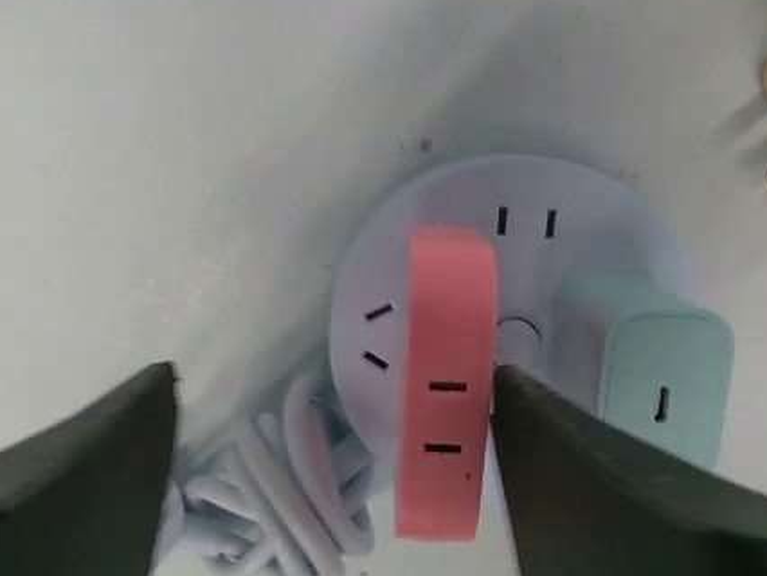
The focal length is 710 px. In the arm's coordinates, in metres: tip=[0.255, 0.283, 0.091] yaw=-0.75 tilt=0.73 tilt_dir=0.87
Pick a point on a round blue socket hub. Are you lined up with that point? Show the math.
Round blue socket hub: pixel (449, 193)
Where the gripper would land if lowered straight down: (342, 335)
Gap right in the picture ≈ 0.028 m
Gap up in the picture ≈ 0.038 m
Picture right, in the arm's axes = (cos(yaw), sin(yaw)) = (cos(-0.75), sin(-0.75)) = (0.732, -0.682)
Picture up, in the arm's axes = (-sin(yaw), cos(yaw)) = (0.682, 0.732)
Move = gap right · picture right + gap up · picture up = 0.028 · (0.732, -0.682) + 0.038 · (0.682, 0.732) = (0.046, 0.009) m
Target = tip + move = (0.255, 0.283) + (0.046, 0.009) = (0.301, 0.292) m
Distance to move = √(0.046² + 0.009²) = 0.047 m
Lined up (within 0.02 m)? 0.047 ≥ 0.02, so no
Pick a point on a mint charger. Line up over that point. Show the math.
Mint charger: pixel (647, 375)
Where the gripper would land if lowered straight down: (342, 335)
Gap right in the picture ≈ 0.066 m
Gap up in the picture ≈ 0.000 m
Picture right, in the arm's axes = (cos(yaw), sin(yaw)) = (cos(-0.75), sin(-0.75)) = (0.732, -0.682)
Picture up, in the arm's axes = (-sin(yaw), cos(yaw)) = (0.682, 0.732)
Move = gap right · picture right + gap up · picture up = 0.066 · (0.732, -0.682) + 0.000 · (0.682, 0.732) = (0.048, -0.045) m
Target = tip + move = (0.255, 0.283) + (0.048, -0.045) = (0.303, 0.238) m
Distance to move = √(0.048² + (-0.045)²) = 0.066 m
Lined up to begin with (within 0.02 m)? 0.066 ≥ 0.02, so no
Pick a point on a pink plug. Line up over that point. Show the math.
Pink plug: pixel (443, 384)
Where the gripper would land if lowered straight down: (342, 335)
Gap right in the picture ≈ 0.021 m
Gap up in the picture ≈ 0.002 m
Picture right, in the arm's axes = (cos(yaw), sin(yaw)) = (cos(-0.75), sin(-0.75)) = (0.732, -0.682)
Picture up, in the arm's axes = (-sin(yaw), cos(yaw)) = (0.682, 0.732)
Move = gap right · picture right + gap up · picture up = 0.021 · (0.732, -0.682) + 0.002 · (0.682, 0.732) = (0.017, -0.013) m
Target = tip + move = (0.255, 0.283) + (0.017, -0.013) = (0.272, 0.270) m
Distance to move = √(0.017² + (-0.013)²) = 0.021 m
Lined up to begin with (within 0.02 m)? 0.021 ≥ 0.02, so no
